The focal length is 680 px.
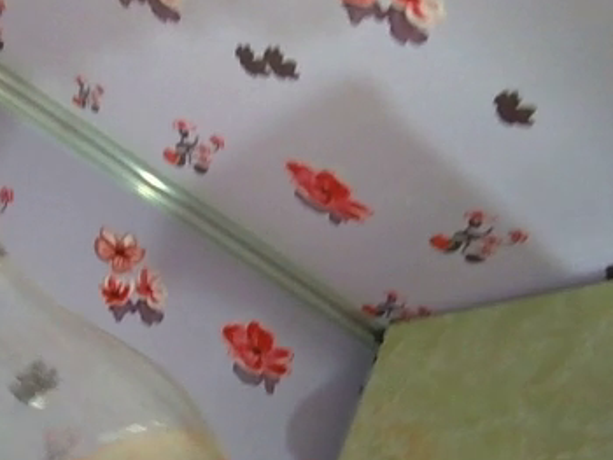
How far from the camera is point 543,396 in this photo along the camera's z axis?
699mm

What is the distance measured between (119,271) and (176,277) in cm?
8.0

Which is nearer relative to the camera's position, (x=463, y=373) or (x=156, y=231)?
(x=463, y=373)

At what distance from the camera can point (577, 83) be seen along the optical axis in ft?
1.858

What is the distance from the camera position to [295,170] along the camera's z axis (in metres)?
0.806

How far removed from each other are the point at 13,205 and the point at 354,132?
17.49 inches

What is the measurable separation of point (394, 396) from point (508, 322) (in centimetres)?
18.0

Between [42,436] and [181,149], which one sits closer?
[42,436]

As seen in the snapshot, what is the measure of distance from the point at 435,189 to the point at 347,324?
0.357 m

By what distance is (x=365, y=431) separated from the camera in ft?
2.954

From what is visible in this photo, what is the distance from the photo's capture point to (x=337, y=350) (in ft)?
3.395

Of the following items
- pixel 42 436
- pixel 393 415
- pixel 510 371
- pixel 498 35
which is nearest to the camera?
pixel 42 436

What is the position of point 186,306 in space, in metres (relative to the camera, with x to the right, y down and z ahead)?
(-0.165, 0.106, 0.926)

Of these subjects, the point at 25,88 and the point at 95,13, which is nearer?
the point at 95,13

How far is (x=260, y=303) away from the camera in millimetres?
987

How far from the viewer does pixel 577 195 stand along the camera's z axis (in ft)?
2.195

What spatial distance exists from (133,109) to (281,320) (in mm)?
374

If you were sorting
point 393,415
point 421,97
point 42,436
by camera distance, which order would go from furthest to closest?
1. point 393,415
2. point 421,97
3. point 42,436

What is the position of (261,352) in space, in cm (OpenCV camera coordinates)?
(-6.4, 17.5, 96.9)

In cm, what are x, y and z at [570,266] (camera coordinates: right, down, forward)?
(27.5, 3.9, 75.8)

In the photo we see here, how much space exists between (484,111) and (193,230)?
0.469m

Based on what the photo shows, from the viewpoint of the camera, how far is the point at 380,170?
74.8cm

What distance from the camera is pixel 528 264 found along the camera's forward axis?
78.3cm
